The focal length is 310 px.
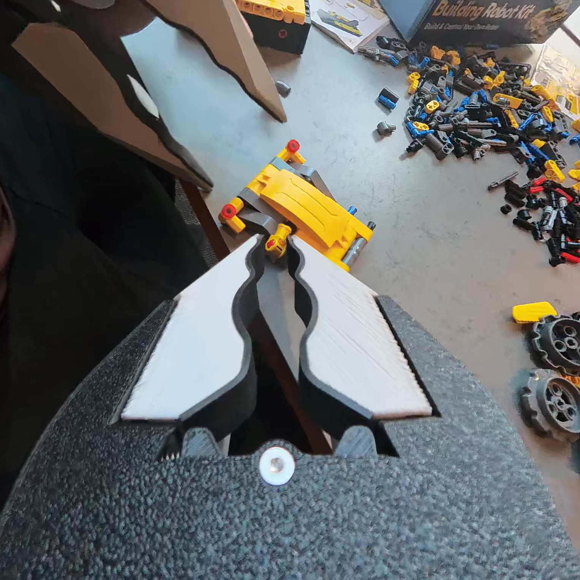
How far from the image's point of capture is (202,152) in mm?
194

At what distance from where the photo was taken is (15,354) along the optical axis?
0.201 m

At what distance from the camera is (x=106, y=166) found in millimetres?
349

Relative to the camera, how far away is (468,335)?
0.204 metres

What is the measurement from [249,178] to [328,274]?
120 mm

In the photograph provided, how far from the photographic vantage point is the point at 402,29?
297 millimetres

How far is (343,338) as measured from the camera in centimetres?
8.3

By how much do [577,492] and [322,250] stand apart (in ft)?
0.655

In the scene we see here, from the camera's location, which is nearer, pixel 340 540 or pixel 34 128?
pixel 340 540

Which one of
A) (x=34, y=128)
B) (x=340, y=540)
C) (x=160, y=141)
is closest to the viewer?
(x=340, y=540)

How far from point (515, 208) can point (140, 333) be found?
0.304 metres

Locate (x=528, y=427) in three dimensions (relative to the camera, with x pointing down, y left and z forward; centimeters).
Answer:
(8.1, -14.2, 19.4)

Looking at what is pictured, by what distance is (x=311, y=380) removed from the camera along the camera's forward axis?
0.239ft

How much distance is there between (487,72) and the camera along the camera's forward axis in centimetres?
30.5

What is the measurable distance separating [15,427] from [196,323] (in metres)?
0.195

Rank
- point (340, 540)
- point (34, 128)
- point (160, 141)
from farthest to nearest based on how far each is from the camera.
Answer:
point (34, 128) > point (160, 141) > point (340, 540)

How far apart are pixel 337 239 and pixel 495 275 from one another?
133 mm

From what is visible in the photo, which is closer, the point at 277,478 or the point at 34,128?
the point at 277,478

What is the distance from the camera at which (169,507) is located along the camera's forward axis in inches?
1.90

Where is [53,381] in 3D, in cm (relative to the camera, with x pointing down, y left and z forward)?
(6.0, 15.9, 20.4)

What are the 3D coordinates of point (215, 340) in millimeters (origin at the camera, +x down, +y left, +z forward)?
(13, 20, 81)

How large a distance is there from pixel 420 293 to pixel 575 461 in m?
0.130

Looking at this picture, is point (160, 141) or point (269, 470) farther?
point (160, 141)
